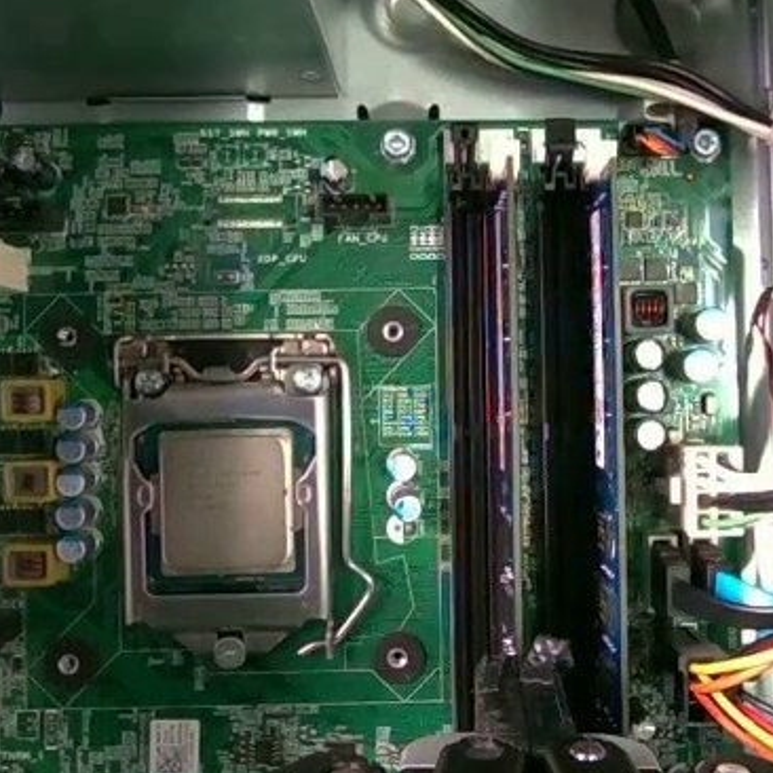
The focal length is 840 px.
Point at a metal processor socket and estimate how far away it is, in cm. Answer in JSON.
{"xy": [227, 505], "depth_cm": 18.8}
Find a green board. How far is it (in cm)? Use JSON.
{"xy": [408, 252], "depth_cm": 19.6}
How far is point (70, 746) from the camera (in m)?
0.19
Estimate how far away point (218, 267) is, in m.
0.20
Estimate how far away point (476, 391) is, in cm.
19.3
